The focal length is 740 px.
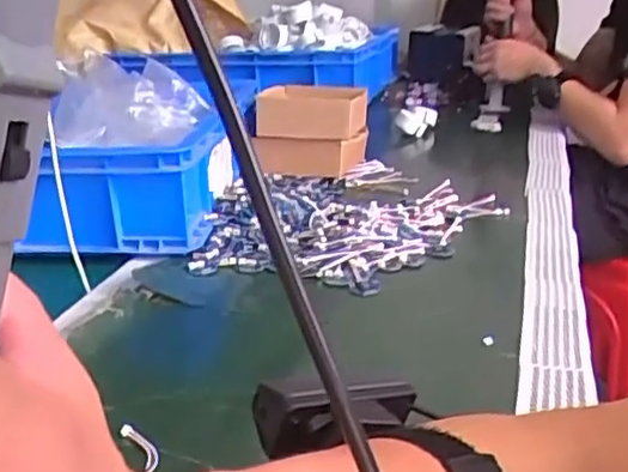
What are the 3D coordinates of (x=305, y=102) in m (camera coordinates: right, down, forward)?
(-0.012, -0.192, 1.067)

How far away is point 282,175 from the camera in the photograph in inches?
40.24

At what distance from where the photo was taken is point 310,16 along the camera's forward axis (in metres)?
1.667

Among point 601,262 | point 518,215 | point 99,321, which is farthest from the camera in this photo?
point 601,262

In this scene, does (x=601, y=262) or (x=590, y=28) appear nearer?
(x=601, y=262)

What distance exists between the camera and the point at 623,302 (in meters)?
1.425

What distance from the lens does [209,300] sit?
70.9cm

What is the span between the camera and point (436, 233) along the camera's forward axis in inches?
33.42

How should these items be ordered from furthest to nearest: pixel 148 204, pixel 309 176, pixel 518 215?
pixel 309 176
pixel 518 215
pixel 148 204

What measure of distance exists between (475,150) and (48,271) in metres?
0.784

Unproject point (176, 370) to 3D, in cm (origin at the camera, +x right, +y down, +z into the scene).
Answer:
(-10.7, 10.5, 57.3)

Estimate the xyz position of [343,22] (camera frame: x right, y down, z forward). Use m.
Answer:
(0.063, -0.451, 1.572)

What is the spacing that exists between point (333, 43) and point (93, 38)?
0.503 metres

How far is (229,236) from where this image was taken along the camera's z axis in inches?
32.20

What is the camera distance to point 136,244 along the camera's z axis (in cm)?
79.0

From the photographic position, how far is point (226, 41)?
1.685m

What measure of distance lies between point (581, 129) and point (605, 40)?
0.435 m

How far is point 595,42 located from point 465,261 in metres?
1.085

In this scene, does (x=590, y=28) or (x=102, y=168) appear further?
(x=590, y=28)

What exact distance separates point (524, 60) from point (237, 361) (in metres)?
1.146

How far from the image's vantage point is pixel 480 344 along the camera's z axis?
24.38 inches

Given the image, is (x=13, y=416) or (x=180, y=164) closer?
(x=13, y=416)

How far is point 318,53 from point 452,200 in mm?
622
